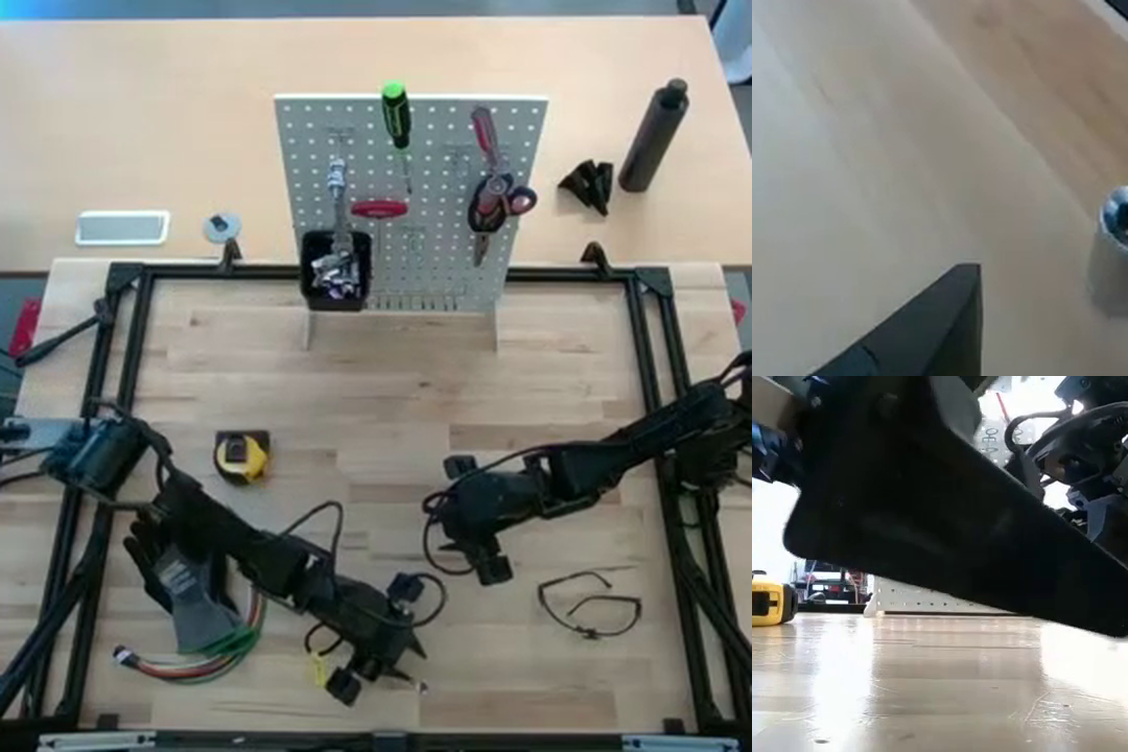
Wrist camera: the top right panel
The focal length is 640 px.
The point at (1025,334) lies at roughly 5.2in from the camera.
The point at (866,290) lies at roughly 5.6in from the camera.
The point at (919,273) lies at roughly 5.7in from the camera.
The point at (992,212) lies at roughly 6.0in from the camera.
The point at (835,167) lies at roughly 6.5in from the camera.
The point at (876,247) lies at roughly 5.9in from the camera.
